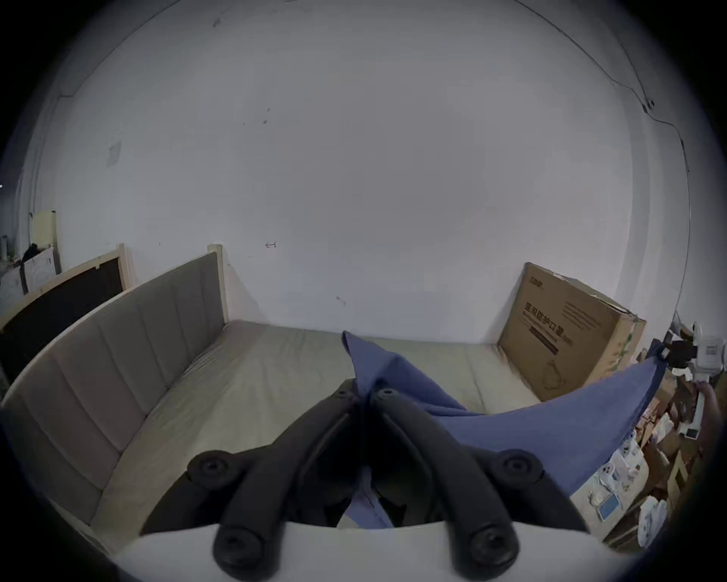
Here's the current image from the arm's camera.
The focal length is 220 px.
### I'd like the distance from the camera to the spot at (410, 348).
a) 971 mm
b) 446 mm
a

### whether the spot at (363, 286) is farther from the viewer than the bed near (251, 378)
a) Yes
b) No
a

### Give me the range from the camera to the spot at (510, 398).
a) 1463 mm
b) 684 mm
b

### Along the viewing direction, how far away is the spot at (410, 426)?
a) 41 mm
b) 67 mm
b

